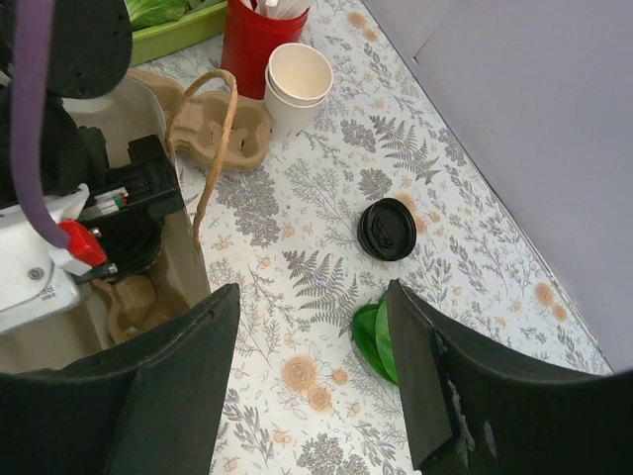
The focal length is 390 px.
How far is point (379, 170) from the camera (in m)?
0.65
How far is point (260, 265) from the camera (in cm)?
53.3
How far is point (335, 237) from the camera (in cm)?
58.1
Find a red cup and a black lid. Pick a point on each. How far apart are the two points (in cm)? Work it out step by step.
Red cup: at (253, 34), depth ~ 49.9 cm
Black lid: at (386, 225), depth ~ 58.2 cm
Difference across the image ~ 30.6 cm
Depth difference = 58.2 - 49.9 = 8.3 cm
Total distance = sqrt(difference across the image**2 + depth difference**2) = sqrt(30.6**2 + 8.3**2) = 31.7 cm
